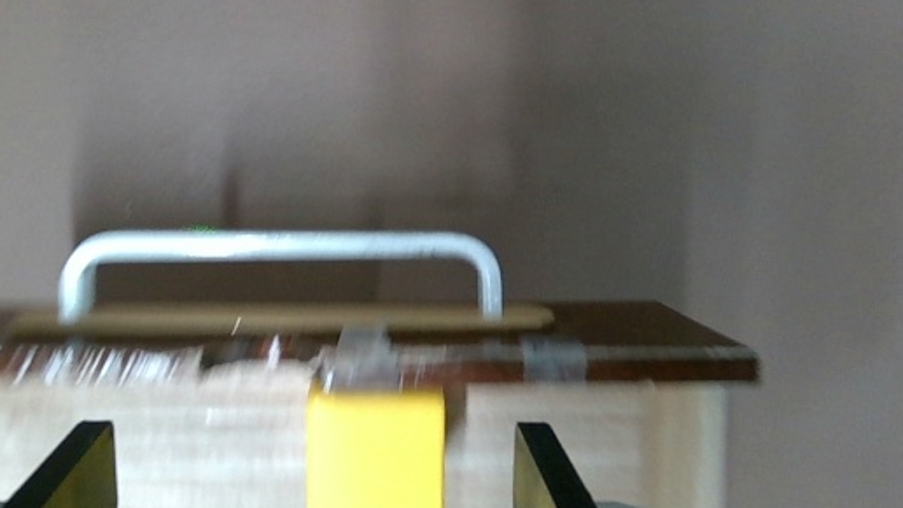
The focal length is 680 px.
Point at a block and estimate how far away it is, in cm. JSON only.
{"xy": [377, 459], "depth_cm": 27.6}
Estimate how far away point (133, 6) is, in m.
0.381
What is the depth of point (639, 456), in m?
0.289
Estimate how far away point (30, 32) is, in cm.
38.4
